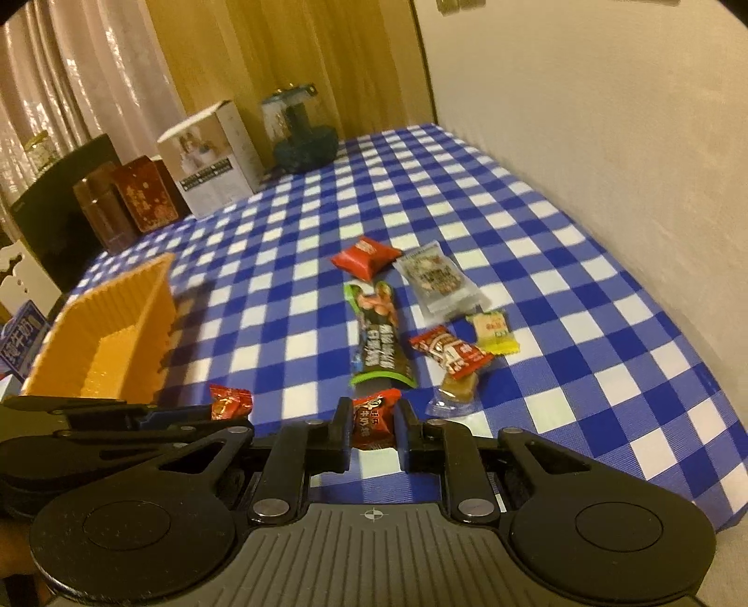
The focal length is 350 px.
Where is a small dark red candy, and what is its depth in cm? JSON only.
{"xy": [374, 418], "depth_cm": 13.0}
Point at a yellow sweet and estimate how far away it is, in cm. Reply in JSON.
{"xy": [493, 334], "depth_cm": 23.7}
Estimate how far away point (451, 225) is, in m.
0.365
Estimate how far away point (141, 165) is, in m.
0.522
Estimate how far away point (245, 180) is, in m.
0.563
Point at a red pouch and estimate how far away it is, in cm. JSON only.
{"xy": [367, 257], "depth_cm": 31.7}
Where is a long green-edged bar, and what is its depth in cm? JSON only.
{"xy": [381, 338], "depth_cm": 24.9}
